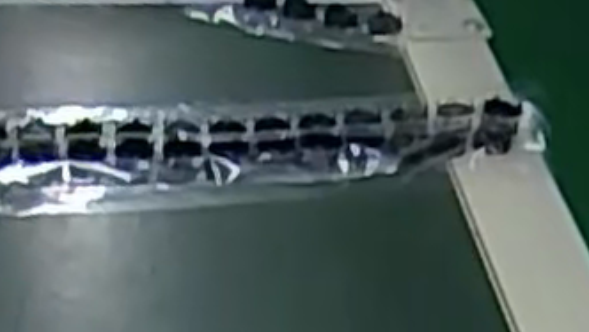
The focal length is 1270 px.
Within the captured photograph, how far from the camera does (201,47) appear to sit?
0.588 metres

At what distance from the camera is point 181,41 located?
0.590 m

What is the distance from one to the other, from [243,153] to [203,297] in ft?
0.240

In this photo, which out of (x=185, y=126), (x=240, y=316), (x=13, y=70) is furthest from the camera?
(x=13, y=70)

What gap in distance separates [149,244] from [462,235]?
0.400 ft

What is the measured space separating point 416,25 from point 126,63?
140 millimetres

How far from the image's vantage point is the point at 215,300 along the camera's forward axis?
1.533ft

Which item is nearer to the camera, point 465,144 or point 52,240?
point 52,240

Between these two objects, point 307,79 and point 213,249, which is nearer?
point 213,249

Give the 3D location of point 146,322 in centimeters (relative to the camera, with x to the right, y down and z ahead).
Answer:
(-5.3, 5.6, 45.4)

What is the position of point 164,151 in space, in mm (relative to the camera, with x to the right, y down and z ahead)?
(-53, -6, 512)

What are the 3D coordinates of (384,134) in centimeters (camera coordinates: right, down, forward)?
(3.7, -1.3, 53.7)

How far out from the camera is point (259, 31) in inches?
23.64

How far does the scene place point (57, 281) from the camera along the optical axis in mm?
462

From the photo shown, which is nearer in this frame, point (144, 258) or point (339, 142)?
point (144, 258)

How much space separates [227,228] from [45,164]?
0.077 metres

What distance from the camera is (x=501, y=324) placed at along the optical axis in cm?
46.8

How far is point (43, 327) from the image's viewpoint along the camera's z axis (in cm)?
44.4

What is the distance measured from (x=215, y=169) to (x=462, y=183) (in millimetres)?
103

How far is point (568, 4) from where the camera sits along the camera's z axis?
0.887 meters

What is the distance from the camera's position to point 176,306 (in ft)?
1.517

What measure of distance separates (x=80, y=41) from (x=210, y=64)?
62 mm

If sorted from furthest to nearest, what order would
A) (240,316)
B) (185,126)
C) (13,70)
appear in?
(13,70), (185,126), (240,316)
